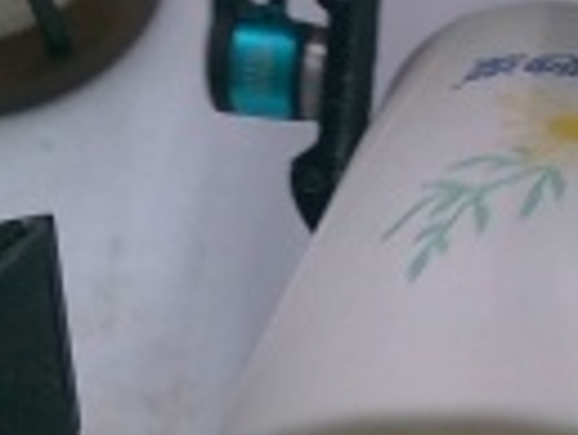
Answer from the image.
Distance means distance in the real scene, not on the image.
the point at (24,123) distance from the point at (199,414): 10.9 cm
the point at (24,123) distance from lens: 29.6 cm
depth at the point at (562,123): 10.6 cm
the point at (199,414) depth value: 24.0 cm
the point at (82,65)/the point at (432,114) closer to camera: The point at (432,114)
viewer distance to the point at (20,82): 29.1 cm
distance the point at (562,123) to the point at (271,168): 17.6 cm
